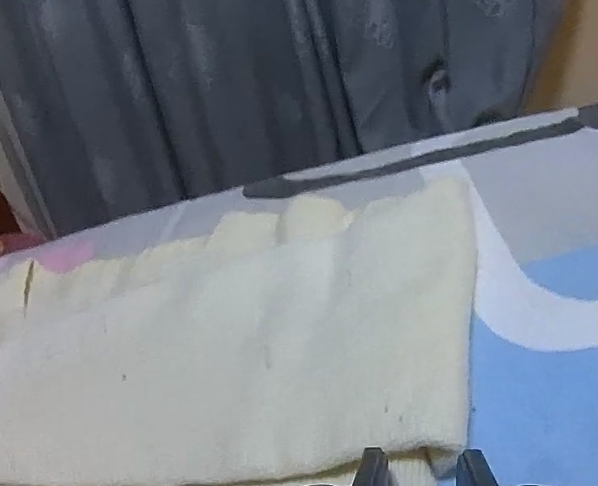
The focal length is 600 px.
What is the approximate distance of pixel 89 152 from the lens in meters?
1.21

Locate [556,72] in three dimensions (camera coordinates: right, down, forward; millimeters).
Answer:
(486, -347, 1082)

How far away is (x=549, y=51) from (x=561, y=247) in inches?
38.59

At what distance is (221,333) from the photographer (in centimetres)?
25.6

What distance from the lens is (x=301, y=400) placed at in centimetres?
20.4

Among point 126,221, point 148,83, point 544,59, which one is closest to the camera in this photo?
point 126,221

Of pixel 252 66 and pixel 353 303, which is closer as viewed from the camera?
pixel 353 303

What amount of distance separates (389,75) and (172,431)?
96.6 cm

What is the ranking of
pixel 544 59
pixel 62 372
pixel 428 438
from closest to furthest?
1. pixel 428 438
2. pixel 62 372
3. pixel 544 59

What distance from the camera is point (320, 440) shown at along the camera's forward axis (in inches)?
7.18

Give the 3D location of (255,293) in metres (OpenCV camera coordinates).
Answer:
(-0.020, 0.022, 0.271)

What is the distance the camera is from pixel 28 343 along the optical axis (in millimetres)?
308

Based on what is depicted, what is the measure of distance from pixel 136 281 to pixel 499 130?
0.793 ft

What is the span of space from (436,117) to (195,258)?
33.25 inches

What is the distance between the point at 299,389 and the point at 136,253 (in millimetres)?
186

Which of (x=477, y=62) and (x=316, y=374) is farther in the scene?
(x=477, y=62)

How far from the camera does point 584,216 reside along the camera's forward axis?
0.25 m

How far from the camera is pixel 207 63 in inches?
45.47

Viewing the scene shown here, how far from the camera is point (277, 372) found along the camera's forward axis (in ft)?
0.73

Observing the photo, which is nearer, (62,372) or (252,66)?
(62,372)

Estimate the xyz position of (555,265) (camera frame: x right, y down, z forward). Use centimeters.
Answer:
(10.3, 0.8, 22.9)

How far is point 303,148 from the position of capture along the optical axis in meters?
1.23

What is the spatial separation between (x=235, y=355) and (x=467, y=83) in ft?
3.04
